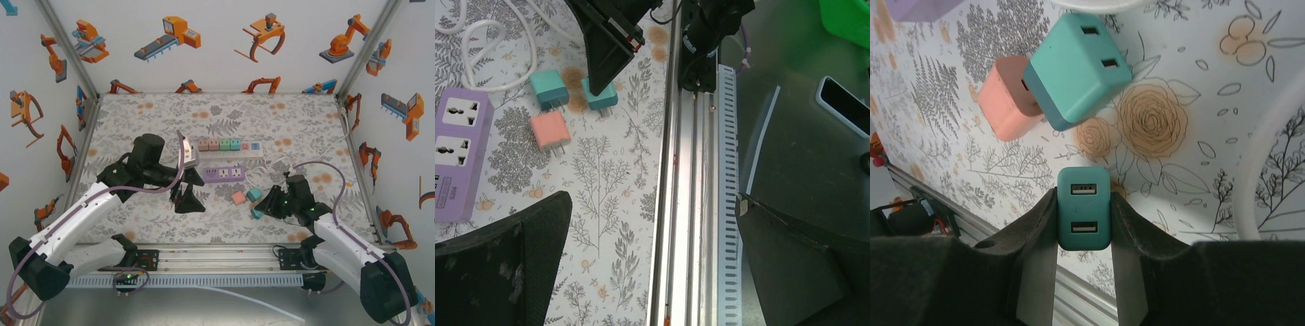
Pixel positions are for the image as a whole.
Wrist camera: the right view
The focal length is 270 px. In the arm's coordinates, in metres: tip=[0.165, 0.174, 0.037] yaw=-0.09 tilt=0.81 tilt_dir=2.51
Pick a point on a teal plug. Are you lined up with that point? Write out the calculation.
Teal plug: pixel (1082, 219)
Going straight down, the gripper lands at: (1113, 178)
Gap right in the image ≈ 0.016 m (as if seen from straight overhead; perspective puts the point's pixel left of the landing spot)
Gap up in the image ≈ 0.003 m
Image right, in the arm's axes = (cos(yaw), sin(yaw)) = (cos(-0.09), sin(-0.09)) = (0.996, -0.090)
Image up, in the arm's axes = (-sin(yaw), cos(yaw)) = (0.090, 0.996)
Move = gap right · image right + gap up · image up = 0.016 · (0.996, -0.090) + 0.003 · (0.090, 0.996) = (0.016, 0.002) m
New position = tip + move = (0.165, 0.174) + (0.016, 0.002) = (0.181, 0.176) m
Distance to move = √(0.016² + 0.002²) = 0.016 m
Lined up (within 0.02 m)? 0.016 < 0.02, so yes
